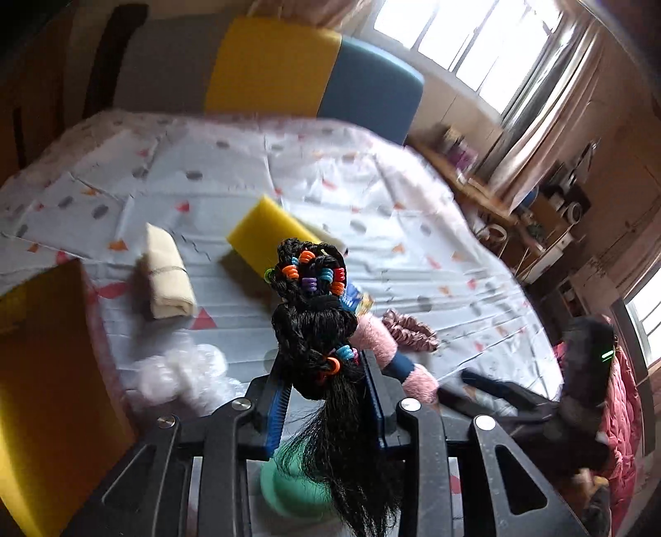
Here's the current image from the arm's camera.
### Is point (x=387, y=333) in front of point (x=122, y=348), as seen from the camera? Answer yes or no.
No

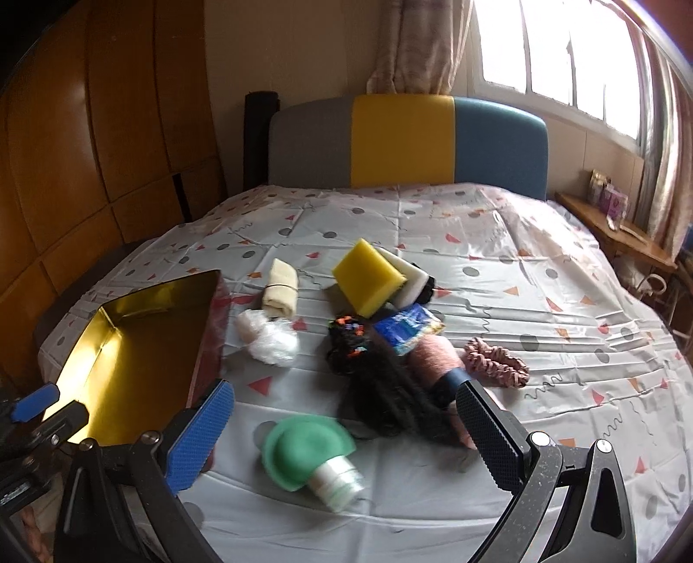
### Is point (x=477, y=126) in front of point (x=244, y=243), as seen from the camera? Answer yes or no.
No

